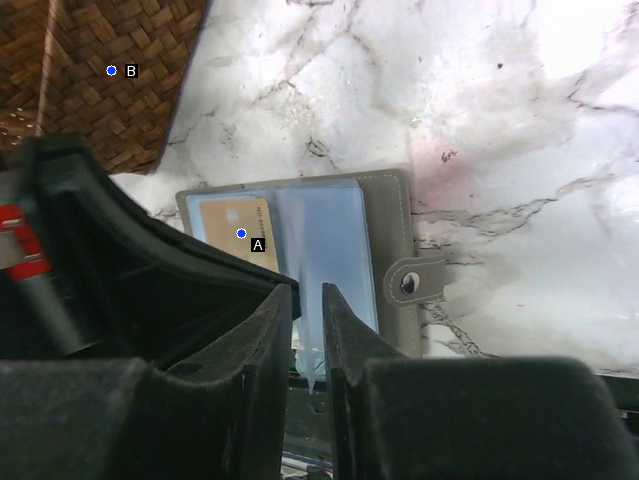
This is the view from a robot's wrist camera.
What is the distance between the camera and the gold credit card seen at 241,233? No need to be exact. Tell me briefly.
Close to 238 millimeters.
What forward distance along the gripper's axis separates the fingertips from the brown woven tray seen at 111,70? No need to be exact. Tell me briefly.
Still 119 millimeters.
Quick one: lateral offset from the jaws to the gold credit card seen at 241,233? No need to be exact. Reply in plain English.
Roughly 43 millimeters left for the gold credit card seen at 241,233.
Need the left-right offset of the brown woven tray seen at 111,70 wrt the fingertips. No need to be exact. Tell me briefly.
Approximately 103 millimeters left.
